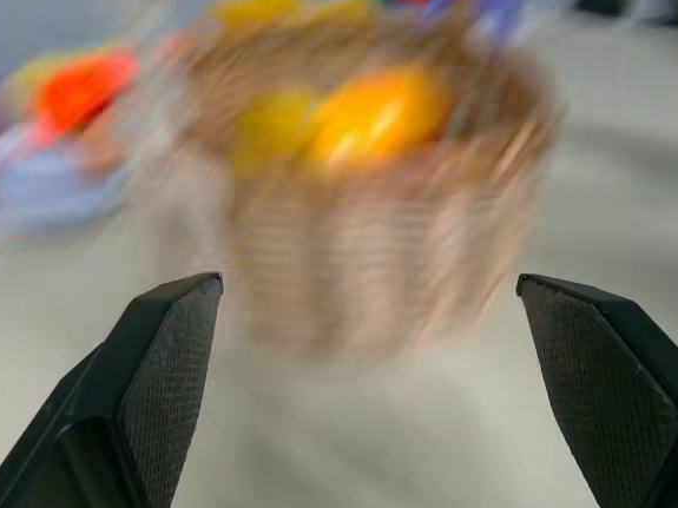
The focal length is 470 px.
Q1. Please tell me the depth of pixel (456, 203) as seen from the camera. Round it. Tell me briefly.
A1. From where the picture was taken, pixel (456, 203) is about 0.17 meters away.

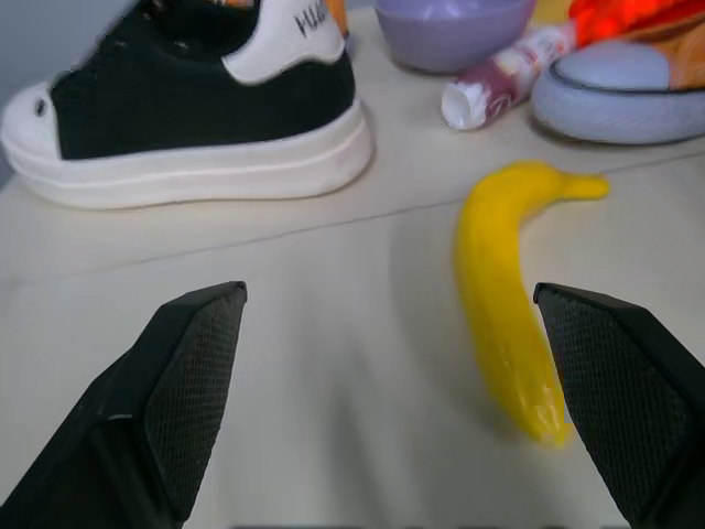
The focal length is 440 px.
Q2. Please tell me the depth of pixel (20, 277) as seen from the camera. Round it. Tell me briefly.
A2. From where the picture was taken, pixel (20, 277) is about 0.26 meters away.

